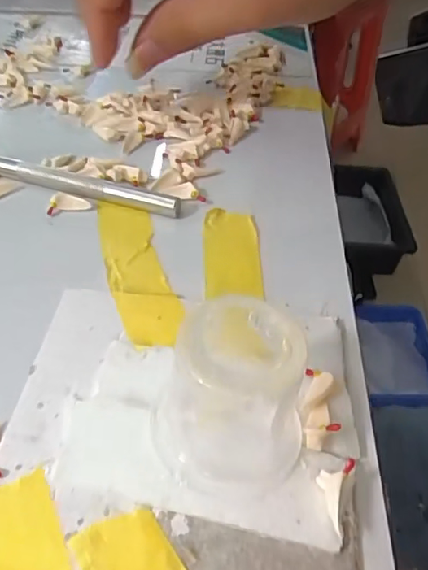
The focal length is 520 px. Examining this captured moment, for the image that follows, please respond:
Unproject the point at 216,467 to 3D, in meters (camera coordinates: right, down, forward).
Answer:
(0.000, 0.045, 0.124)

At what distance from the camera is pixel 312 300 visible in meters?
0.175

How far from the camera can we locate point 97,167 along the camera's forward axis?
8.43 inches

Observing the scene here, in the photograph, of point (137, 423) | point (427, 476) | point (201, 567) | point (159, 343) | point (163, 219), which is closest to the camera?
point (201, 567)

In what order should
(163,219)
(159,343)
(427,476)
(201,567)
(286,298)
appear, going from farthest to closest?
(427,476), (163,219), (286,298), (159,343), (201,567)

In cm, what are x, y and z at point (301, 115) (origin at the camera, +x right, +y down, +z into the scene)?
(4.1, -8.1, 26.4)

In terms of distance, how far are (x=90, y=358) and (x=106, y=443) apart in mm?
31

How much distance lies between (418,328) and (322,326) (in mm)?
1049

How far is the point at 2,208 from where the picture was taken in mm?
201

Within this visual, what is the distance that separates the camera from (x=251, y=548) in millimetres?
115

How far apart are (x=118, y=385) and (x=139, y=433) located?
0.66 inches

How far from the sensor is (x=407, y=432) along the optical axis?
33.7cm

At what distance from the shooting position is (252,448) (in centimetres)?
12.9

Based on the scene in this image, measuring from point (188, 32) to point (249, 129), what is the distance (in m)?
0.058

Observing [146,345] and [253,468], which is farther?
[146,345]

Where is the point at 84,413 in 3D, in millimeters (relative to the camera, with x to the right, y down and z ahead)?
(-35, 35, 134)

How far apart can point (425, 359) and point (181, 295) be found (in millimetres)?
1025

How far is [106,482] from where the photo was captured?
0.121m

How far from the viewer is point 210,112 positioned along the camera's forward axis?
0.835 feet

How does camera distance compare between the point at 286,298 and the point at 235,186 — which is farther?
the point at 235,186

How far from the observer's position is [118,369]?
144 mm

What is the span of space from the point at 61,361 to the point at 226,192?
10.4cm

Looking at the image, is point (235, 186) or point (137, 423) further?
point (235, 186)
